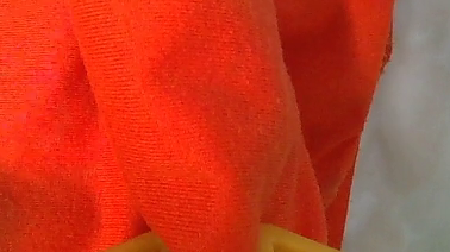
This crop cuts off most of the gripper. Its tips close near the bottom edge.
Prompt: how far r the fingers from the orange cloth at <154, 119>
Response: roughly 0.037 m

